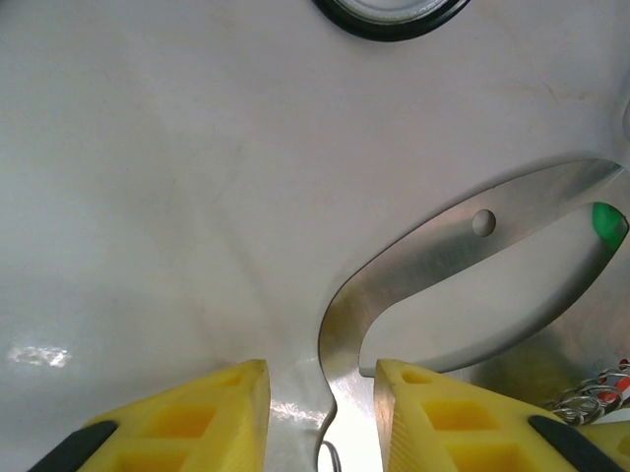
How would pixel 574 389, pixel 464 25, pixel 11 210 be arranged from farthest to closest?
pixel 574 389 > pixel 464 25 > pixel 11 210

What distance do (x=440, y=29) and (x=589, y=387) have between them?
134mm

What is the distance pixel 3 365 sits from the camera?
84 mm

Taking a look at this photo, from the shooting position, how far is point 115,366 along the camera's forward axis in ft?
0.298

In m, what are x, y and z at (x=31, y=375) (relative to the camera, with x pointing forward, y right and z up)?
(0.086, -0.064, -0.031)

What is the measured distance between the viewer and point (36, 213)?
0.082m

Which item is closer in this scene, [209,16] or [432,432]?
[432,432]

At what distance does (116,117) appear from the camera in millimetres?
84

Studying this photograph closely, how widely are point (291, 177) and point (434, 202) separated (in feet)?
0.142

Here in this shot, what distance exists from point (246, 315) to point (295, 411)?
3.2cm

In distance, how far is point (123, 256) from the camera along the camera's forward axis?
0.088 meters

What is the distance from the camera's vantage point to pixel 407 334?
0.116m

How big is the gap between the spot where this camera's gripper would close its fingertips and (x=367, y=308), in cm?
2.6

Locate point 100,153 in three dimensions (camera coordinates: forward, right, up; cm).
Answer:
(8.4, -4.7, 1.8)

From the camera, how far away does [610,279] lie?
0.461 feet

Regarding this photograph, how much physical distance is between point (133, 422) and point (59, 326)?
3.7cm

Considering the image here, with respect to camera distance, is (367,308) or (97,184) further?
(367,308)

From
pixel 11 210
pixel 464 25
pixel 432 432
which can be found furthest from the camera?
pixel 464 25

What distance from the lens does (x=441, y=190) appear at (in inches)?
4.42

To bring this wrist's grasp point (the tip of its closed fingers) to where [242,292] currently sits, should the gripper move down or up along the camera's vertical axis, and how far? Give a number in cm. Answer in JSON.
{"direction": "up", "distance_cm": 2.0}

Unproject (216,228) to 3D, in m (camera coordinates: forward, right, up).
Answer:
(0.094, -0.024, 0.002)

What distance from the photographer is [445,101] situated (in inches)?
4.27

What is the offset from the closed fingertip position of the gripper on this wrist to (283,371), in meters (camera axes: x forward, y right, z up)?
(0.011, -0.010, -0.002)

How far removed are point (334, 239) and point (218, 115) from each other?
0.043 meters

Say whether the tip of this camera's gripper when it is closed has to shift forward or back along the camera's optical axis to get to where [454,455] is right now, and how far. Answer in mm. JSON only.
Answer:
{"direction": "back", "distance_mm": 36}

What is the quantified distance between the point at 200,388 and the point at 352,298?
4.8 cm

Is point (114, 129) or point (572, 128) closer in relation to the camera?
point (114, 129)
